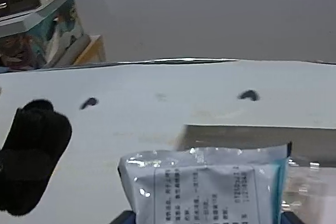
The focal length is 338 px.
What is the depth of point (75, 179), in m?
0.409
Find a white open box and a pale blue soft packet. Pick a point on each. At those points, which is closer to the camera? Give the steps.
White open box: pixel (317, 139), depth ~ 36.1 cm
Pale blue soft packet: pixel (204, 205), depth ~ 13.5 cm
Compare the depths: 13.5 < 36.1
Answer: pale blue soft packet
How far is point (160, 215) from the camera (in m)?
0.134
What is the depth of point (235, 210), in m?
0.134
